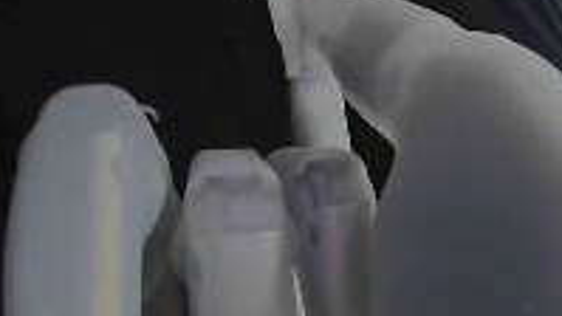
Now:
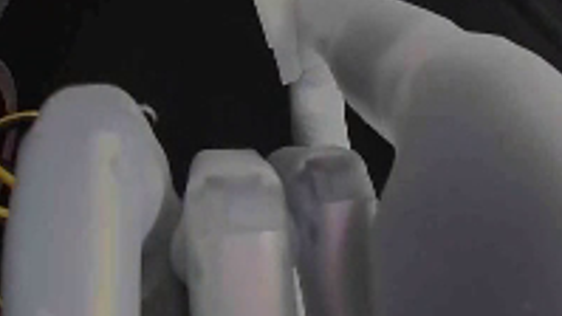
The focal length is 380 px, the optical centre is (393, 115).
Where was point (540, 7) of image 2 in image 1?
out of view
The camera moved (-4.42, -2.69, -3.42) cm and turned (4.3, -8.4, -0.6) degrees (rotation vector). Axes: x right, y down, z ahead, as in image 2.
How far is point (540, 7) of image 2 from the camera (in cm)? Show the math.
Match in image 1: out of view, so can't triangulate
Depth ≈ 118.7 cm
